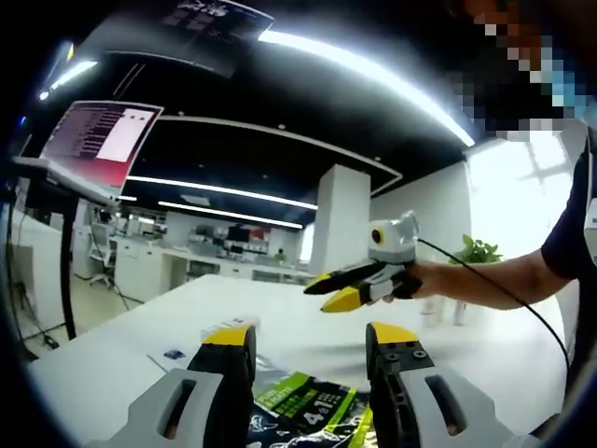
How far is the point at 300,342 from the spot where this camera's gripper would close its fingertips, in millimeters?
205

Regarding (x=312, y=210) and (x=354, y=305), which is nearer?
(x=354, y=305)

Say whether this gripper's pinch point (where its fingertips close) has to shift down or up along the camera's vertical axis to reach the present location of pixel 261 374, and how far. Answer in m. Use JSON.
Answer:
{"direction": "down", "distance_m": 0.097}

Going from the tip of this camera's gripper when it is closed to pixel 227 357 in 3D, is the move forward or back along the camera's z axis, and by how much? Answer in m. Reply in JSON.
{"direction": "back", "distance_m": 0.056}

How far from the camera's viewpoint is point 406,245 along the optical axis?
0.27 m

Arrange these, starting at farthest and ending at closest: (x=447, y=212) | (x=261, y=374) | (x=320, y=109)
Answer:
(x=447, y=212) → (x=320, y=109) → (x=261, y=374)

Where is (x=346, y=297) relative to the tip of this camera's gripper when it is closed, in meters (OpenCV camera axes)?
(0.049, 0.024, 0.106)

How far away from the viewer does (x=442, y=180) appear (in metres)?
2.53

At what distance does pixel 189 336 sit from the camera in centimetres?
21.8

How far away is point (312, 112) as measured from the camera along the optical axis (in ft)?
7.13

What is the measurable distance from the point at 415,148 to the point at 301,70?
6.521 ft

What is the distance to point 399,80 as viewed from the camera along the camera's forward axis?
125.4cm

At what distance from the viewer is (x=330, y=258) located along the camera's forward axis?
2915 mm

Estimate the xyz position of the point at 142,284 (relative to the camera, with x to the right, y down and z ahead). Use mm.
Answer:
(-2095, 607, 1789)

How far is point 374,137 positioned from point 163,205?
5647 mm

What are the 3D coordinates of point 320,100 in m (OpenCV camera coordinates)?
(0.146, -1.617, 1.956)

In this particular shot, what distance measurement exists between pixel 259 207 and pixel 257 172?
142.8cm

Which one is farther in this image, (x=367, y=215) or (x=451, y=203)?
(x=367, y=215)

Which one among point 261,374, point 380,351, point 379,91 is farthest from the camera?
point 379,91

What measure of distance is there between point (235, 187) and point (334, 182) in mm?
2616

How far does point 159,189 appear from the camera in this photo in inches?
172.98

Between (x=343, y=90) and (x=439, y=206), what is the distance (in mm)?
2173

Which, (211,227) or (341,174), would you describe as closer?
(341,174)

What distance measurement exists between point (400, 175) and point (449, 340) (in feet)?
11.54

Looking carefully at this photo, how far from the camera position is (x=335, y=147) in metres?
2.77

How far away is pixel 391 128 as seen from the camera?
7.244ft

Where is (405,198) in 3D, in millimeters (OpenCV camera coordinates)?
(1824, -708, 3357)
